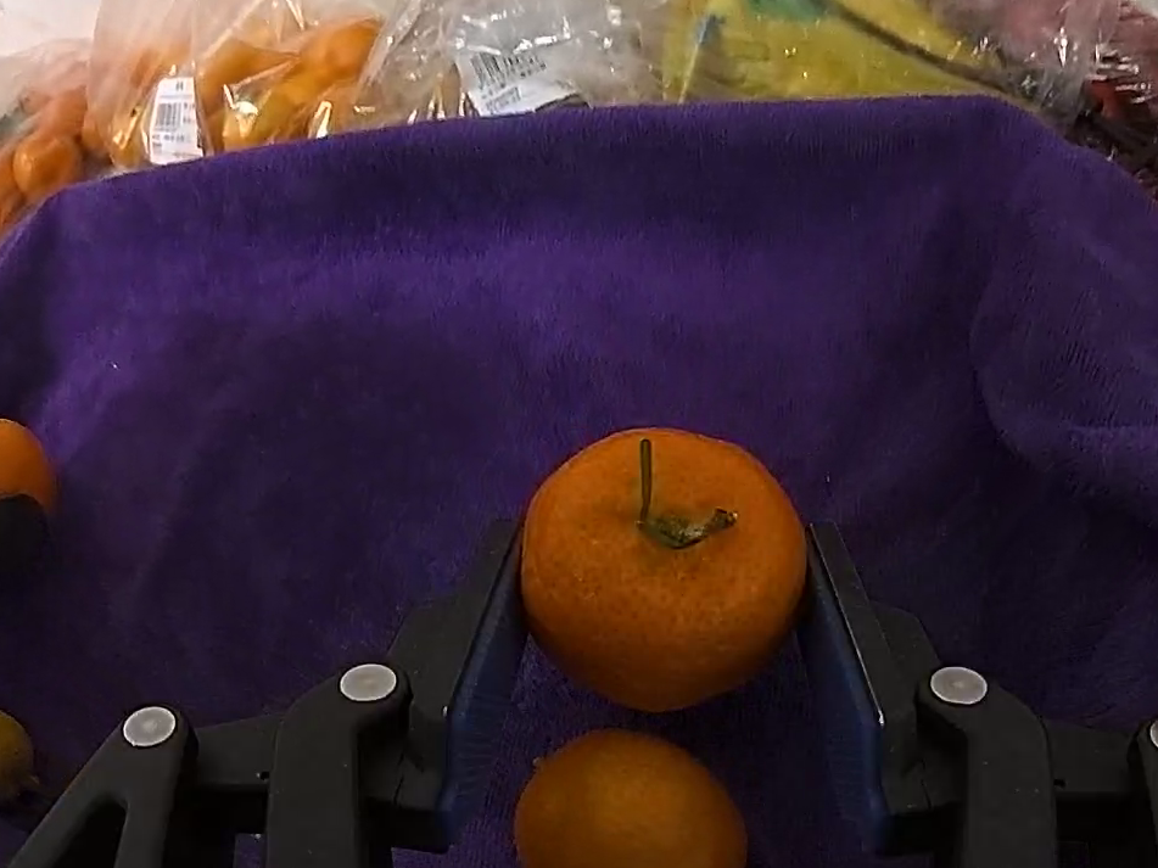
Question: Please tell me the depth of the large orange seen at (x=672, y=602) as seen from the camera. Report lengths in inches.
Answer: Maybe 3.6 in.

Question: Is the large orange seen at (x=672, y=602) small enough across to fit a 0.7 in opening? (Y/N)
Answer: N

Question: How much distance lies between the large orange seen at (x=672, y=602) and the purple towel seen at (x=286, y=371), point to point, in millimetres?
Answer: Roughly 138 mm.

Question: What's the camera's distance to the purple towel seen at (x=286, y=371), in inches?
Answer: It's roughly 7.2 in from the lens.

